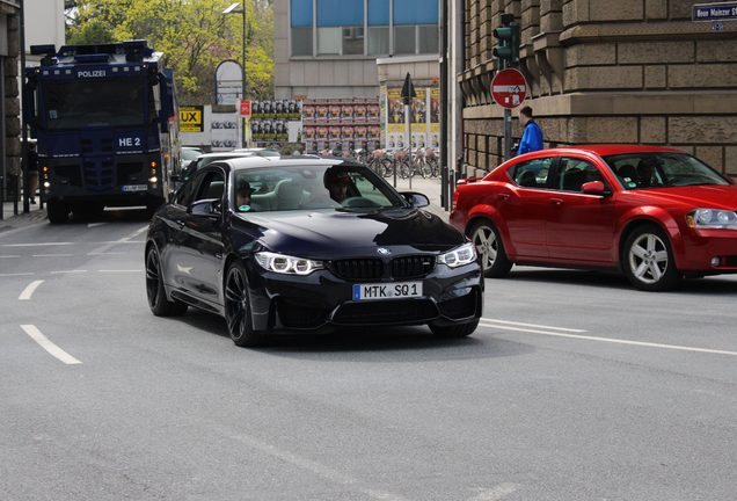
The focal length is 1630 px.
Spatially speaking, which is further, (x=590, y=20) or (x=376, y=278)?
(x=590, y=20)

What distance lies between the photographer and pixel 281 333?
10953mm

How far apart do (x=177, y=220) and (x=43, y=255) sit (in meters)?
10.8

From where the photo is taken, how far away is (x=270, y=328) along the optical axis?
35.8 ft

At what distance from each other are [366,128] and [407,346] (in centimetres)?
6153

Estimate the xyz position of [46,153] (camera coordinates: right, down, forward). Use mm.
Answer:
(-6351, -1911, 32125)

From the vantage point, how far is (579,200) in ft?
54.8

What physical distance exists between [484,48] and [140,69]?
1226 cm

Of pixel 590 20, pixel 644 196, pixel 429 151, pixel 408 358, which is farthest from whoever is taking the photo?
pixel 429 151

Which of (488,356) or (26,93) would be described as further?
(26,93)

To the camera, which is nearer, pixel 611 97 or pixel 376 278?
pixel 376 278

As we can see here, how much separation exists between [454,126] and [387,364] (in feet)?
127

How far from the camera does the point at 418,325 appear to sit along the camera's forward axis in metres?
11.7

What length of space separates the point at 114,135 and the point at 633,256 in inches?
705

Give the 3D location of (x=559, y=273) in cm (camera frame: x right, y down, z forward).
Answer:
(221, 26, 1888)

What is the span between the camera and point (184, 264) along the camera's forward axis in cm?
1282

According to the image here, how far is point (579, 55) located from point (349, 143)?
46.4m

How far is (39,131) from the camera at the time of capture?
31828 millimetres

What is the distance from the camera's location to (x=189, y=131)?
74.8 meters

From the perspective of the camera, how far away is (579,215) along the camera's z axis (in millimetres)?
16688

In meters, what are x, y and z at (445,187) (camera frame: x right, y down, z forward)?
(1.66, -1.36, 35.00)

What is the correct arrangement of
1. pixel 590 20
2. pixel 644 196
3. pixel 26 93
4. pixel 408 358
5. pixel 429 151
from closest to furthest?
pixel 408 358 < pixel 644 196 < pixel 590 20 < pixel 26 93 < pixel 429 151

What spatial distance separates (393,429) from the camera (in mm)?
7809
